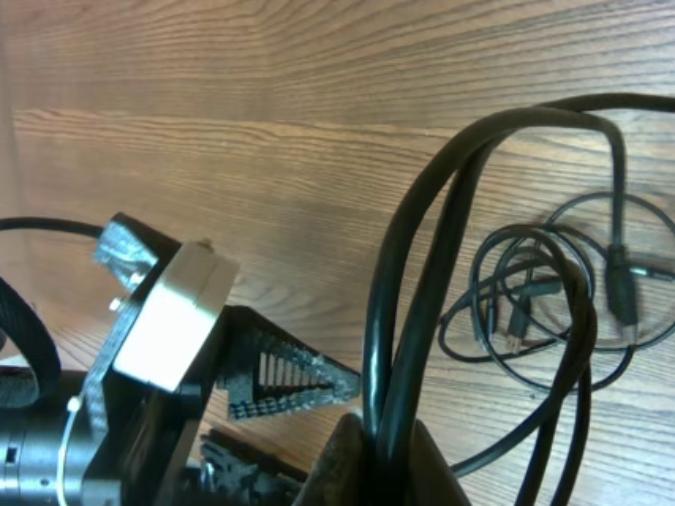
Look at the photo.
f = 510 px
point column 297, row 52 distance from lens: 18.3 inches.
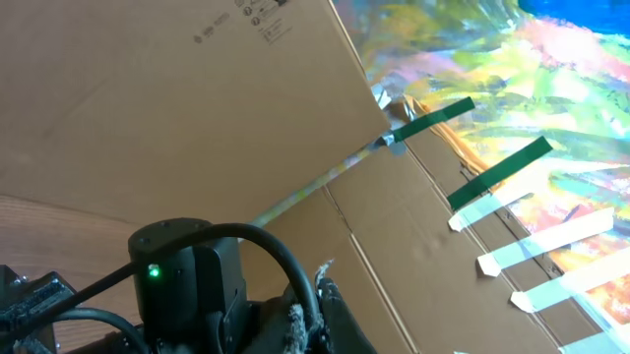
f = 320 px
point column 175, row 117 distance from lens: 26.7 inches.
